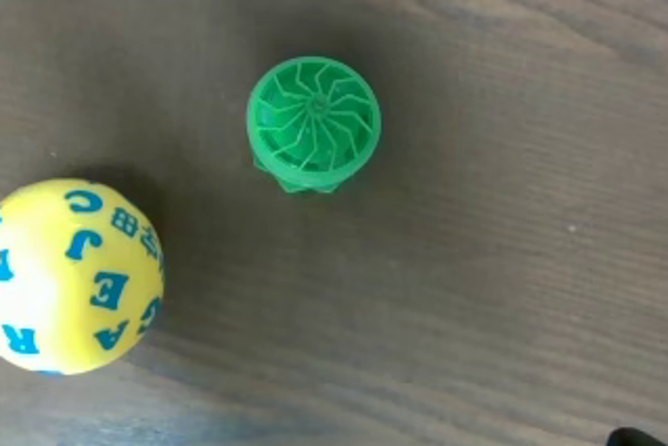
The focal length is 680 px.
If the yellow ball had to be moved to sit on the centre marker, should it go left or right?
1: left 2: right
2
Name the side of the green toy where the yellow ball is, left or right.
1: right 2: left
2
